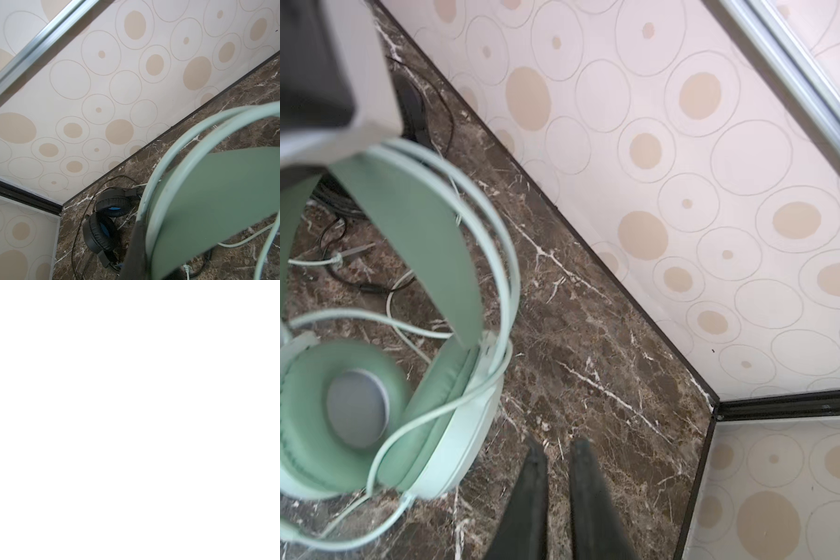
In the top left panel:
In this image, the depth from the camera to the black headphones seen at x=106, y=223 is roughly 45.6 cm.
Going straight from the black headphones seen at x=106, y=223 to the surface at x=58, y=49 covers 45.0 cm.
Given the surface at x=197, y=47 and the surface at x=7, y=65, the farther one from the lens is the surface at x=197, y=47.
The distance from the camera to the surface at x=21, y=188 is 63.2 cm.
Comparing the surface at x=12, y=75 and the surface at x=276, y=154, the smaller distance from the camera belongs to the surface at x=276, y=154.
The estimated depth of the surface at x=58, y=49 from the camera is 40.4 cm.
